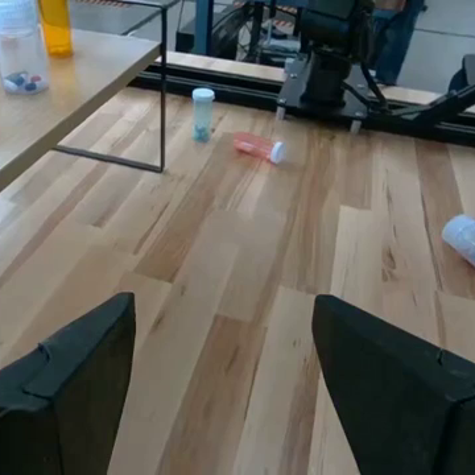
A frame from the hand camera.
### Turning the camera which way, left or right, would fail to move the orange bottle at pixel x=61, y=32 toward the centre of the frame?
right

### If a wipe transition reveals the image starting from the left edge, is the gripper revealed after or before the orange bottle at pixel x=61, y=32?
after

